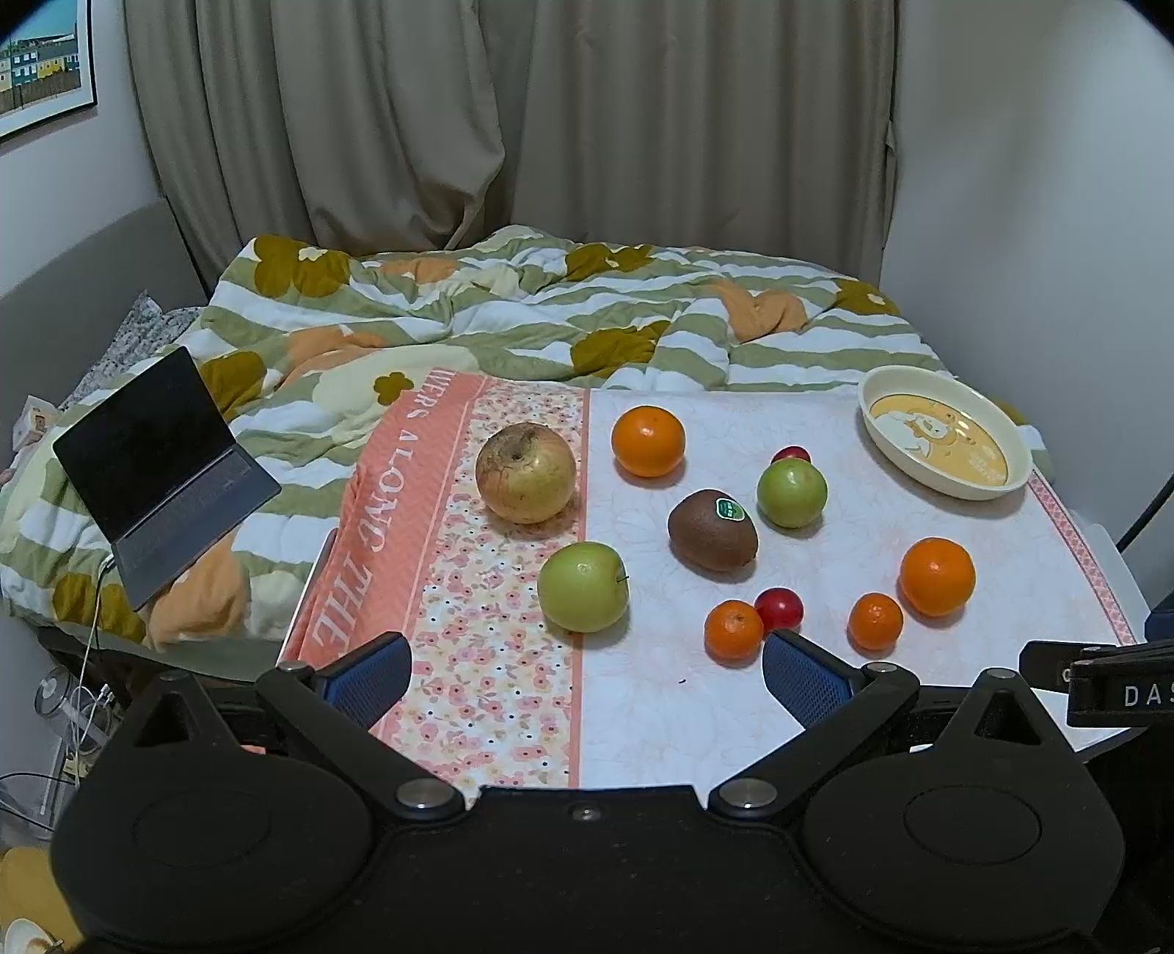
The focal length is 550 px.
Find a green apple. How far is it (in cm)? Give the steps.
Position in the image: (585, 577)
Opposite edges: (578, 542), (587, 632)
Span in pixels = √((587 − 578)² + (632 − 542)²) = 90 px
Real span ≈ 5.3 cm
Depth = focal length × real span ÷ span in pixels = 550 × 5.3 ÷ 90 = 32.4 cm
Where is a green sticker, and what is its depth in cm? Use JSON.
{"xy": [727, 508], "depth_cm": 35.8}
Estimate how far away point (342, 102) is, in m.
1.014
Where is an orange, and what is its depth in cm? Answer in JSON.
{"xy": [935, 577], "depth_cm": 31.7}
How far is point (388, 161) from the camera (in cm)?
116.7
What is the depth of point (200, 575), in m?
0.616
